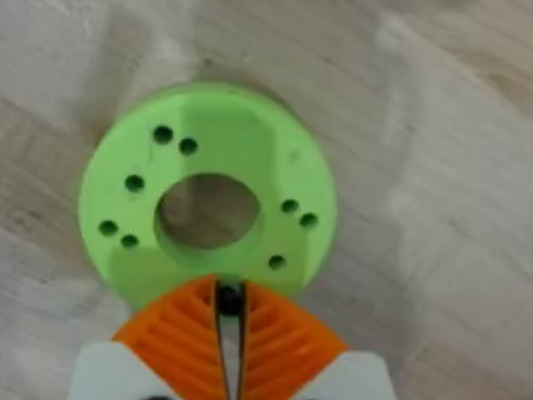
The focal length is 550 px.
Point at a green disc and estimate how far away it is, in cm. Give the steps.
Location: (209, 129)
Edge pixels: (81, 202), (330, 181)
Apparent size = √((330 - 81)² + (202 - 181)²) = 250 px
Actual size ≈ 8.2 cm
Depth = focal length × actual size / apparent size = 550 × 8.2 / 250 = 18.0 cm
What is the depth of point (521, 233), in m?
0.216
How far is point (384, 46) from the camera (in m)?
0.180
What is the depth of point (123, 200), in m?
0.181
